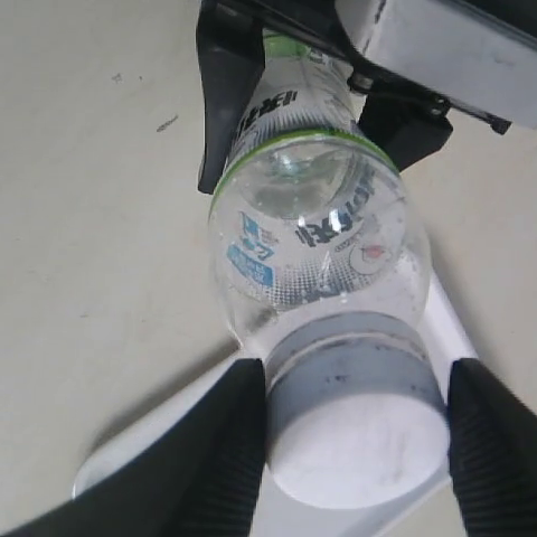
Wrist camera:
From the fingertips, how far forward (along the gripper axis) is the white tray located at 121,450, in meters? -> About 0.170 metres, forward only.
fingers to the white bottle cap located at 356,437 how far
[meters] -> roughly 0.026 metres
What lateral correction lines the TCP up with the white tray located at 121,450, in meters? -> Roughly 0.137 metres left for the white tray located at 121,450.
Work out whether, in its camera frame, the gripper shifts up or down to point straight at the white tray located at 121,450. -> Down in the wrist-cam view.
